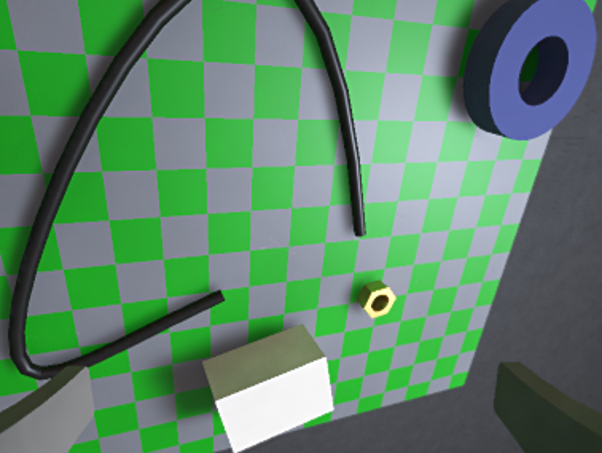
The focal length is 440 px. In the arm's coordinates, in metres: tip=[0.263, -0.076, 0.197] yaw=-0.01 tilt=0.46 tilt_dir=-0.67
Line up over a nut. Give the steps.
Nut: at (379, 303)
Going straight down, the gripper lands at: (203, 223)
Offset right in the image ≈ 0.103 m
Offset up in the image ≈ -0.070 m
Image right, in the arm's axes = (cos(yaw), sin(yaw)) = (cos(-0.01), sin(-0.01)) = (1.000, -0.010)
Image up, in the arm's axes = (-sin(yaw), cos(yaw)) = (0.010, 1.000)
Move = offset right × image right + offset up × image up = 0.103 × (1.000, -0.010) + (-0.070) × (0.010, 1.000) = (0.102, -0.071) m
New position = tip + move = (0.263, -0.076) + (0.102, -0.071) = (0.365, -0.147) m
Length of the move = √(0.102² + (-0.071)²) = 0.124 m
Lined up to begin with (within 0.02 m)? 0.124 ≥ 0.02, so no
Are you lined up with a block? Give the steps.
Block: at (269, 386)
Going straight down, the gripper lands at: (203, 223)
Offset right in the image ≈ 0.019 m
Offset up in the image ≈ -0.084 m
Image right, in the arm's axes = (cos(yaw), sin(yaw)) = (cos(-0.01), sin(-0.01)) = (1.000, -0.010)
Image up, in the arm's axes = (-sin(yaw), cos(yaw)) = (0.010, 1.000)
Move = offset right × image right + offset up × image up = 0.019 × (1.000, -0.010) + (-0.084) × (0.010, 1.000) = (0.018, -0.084) m
New position = tip + move = (0.263, -0.076) + (0.018, -0.084) = (0.281, -0.160) m
Length of the move = √(0.018² + (-0.084)²) = 0.086 m
Lined up (within 0.02 m)? 0.086 ≥ 0.02, so no
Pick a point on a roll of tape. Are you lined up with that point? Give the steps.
Roll of tape: at (551, 72)
Going straight down, the gripper lands at: (203, 223)
Offset right in the image ≈ 0.191 m
Offset up in the image ≈ 0.059 m
Image right, in the arm's axes = (cos(yaw), sin(yaw)) = (cos(-0.01), sin(-0.01)) = (1.000, -0.010)
Image up, in the arm's axes = (-sin(yaw), cos(yaw)) = (0.010, 1.000)
Move = offset right × image right + offset up × image up = 0.191 × (1.000, -0.010) + 0.059 × (0.010, 1.000) = (0.192, 0.057) m
New position = tip + move = (0.263, -0.076) + (0.192, 0.057) = (0.455, -0.019) m
Length of the move = √(0.192² + 0.057²) = 0.200 m
Lined up (within 0.02 m)? 0.200 ≥ 0.02, so no
